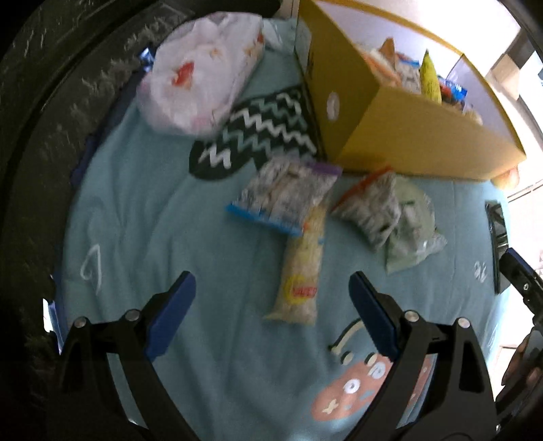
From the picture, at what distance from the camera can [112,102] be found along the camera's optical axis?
0.504 ft

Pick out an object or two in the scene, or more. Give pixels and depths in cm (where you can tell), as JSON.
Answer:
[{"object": "grey-white pack", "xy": [369, 207], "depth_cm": 16.0}, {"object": "long pale yellow pack", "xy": [301, 271], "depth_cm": 15.5}, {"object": "white plastic bag", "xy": [200, 64], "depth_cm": 15.8}, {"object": "pale green pack", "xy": [413, 237], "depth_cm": 15.9}, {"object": "blue-edged clear pack", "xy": [288, 196]}]

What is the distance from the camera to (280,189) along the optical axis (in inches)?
6.52

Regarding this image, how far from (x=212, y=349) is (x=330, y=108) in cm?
23.2

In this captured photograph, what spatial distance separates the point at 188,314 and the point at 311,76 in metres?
0.269

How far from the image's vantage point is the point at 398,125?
0.111m

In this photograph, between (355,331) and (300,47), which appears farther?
(300,47)

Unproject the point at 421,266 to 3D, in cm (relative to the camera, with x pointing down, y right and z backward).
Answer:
(5.4, 16.5, -18.0)

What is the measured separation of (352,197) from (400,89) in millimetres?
102

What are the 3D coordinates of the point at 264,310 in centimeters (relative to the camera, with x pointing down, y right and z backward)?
(7.9, -0.5, -16.4)

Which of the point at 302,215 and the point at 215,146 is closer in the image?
the point at 302,215

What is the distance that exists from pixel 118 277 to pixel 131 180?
100mm

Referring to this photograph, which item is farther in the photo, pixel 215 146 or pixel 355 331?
pixel 215 146

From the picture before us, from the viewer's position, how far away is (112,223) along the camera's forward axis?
0.163 meters

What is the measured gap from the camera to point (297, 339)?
0.159 m

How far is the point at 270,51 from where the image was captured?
0.243 metres

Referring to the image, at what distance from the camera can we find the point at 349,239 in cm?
18.4

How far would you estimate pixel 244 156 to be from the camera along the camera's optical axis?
0.641 feet
